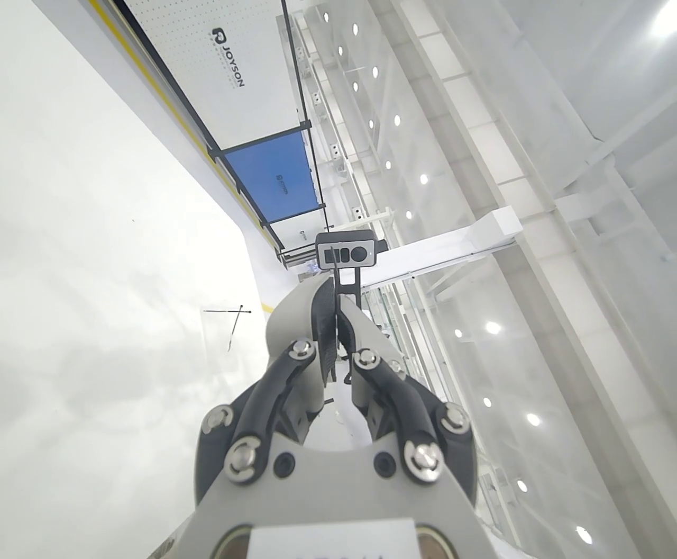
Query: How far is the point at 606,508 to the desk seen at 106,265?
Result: ~15.8 ft.
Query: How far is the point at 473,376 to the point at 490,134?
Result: ~12.4 ft.
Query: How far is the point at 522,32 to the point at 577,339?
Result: ~11.1 ft.
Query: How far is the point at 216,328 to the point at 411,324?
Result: ~16.8 ft.
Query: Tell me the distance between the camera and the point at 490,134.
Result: ~9.8 ft.
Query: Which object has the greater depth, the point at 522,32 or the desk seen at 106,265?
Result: The point at 522,32.
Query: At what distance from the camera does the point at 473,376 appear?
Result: ~13.8 ft.
